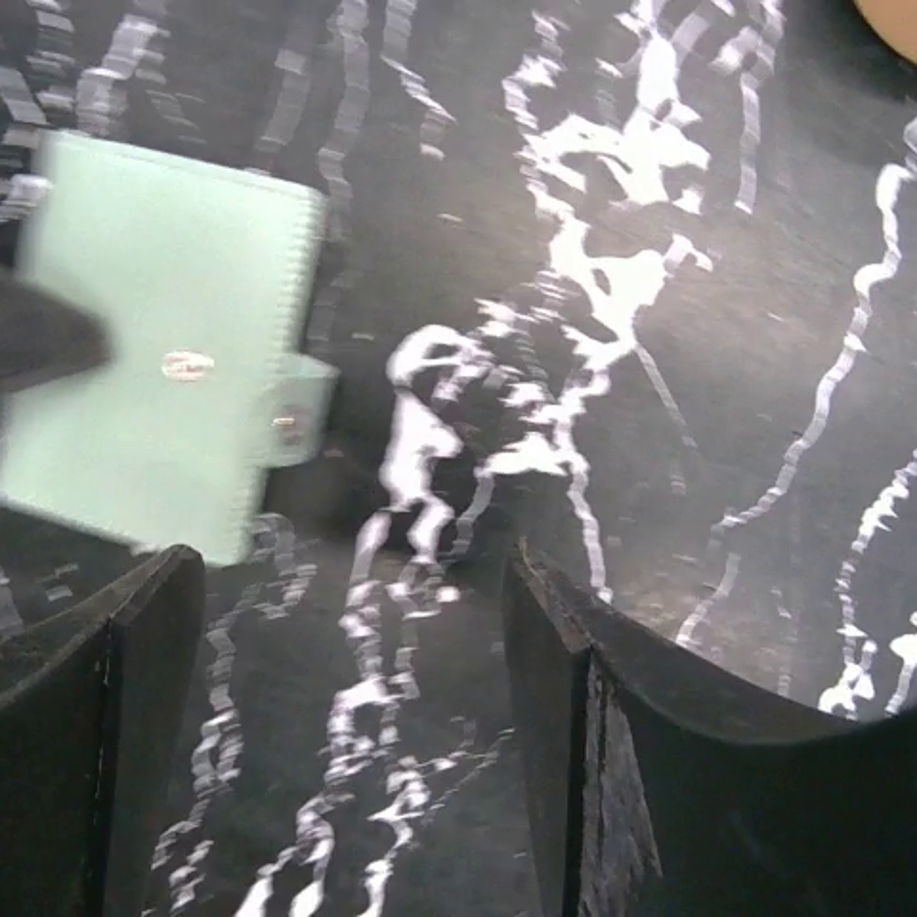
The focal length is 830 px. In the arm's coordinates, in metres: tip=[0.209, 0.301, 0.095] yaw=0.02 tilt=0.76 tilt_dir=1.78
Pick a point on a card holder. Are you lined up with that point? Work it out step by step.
Card holder: pixel (153, 342)
Going straight down, the gripper lands at: (412, 492)
Gap right in the image: about -0.068 m
Gap up in the image: about 0.041 m
Image right, in the arm's axes = (cos(yaw), sin(yaw)) = (cos(0.02), sin(0.02)) = (1.000, 0.020)
Image up, in the arm's axes = (-sin(yaw), cos(yaw)) = (-0.020, 1.000)
Move = gap right * image right + gap up * image up = -0.068 * (1.000, 0.020) + 0.041 * (-0.020, 1.000) = (-0.069, 0.040) m
New position = tip + move = (0.209, 0.301) + (-0.069, 0.040) = (0.140, 0.341) m
Distance to move = sqrt((-0.069)^2 + 0.040^2) = 0.080 m
Lined up (within 0.02 m)? 0.080 >= 0.02, so no
